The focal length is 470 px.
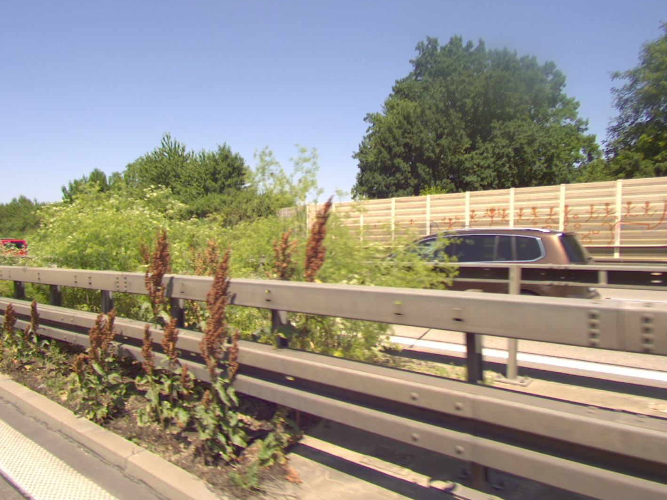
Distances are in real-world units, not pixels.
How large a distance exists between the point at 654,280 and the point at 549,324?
8.21ft

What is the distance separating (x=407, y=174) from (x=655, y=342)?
37009 mm

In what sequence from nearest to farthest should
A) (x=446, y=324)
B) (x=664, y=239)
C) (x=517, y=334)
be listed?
(x=517, y=334), (x=446, y=324), (x=664, y=239)

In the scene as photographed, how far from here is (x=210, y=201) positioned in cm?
4479

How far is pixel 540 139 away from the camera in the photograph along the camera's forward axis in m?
39.4

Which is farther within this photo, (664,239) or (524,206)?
(524,206)

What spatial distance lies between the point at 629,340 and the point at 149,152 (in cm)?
5617

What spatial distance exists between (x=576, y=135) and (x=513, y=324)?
167 feet

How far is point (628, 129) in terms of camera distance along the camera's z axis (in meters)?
26.3

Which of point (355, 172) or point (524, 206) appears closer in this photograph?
point (524, 206)

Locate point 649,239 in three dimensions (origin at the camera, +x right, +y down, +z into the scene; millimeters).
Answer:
(12034, -407, 19043)

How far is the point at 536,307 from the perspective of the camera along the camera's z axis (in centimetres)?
216

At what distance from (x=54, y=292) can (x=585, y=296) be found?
804 centimetres

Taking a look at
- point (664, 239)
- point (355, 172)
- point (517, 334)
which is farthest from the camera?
point (355, 172)

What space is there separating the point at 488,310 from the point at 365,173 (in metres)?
45.9

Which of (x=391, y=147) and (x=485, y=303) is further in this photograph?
(x=391, y=147)

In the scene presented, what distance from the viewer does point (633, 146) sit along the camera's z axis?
28.2m

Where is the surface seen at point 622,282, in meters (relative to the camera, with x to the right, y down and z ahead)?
(2.36, 0.25, 4.07)

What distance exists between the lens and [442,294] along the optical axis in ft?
8.03

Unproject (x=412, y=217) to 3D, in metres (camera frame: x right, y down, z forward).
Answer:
(4.05, -1.66, 24.72)

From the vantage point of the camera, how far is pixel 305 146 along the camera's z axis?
4.10m

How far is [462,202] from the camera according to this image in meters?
23.2

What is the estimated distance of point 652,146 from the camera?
27.7 m
